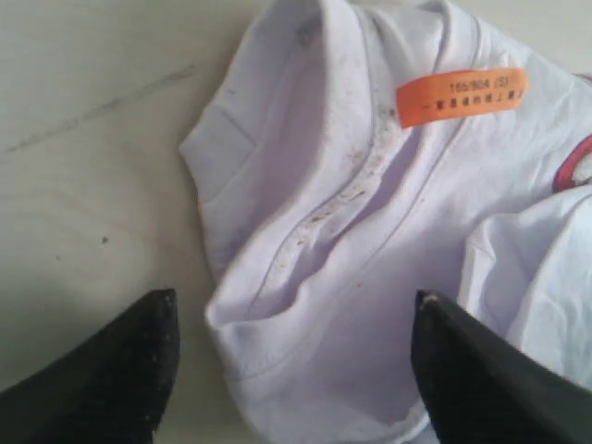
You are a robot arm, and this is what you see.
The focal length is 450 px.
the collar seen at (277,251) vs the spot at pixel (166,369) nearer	spot at pixel (166,369)
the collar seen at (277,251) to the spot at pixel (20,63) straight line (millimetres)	82
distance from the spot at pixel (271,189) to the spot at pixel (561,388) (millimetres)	91
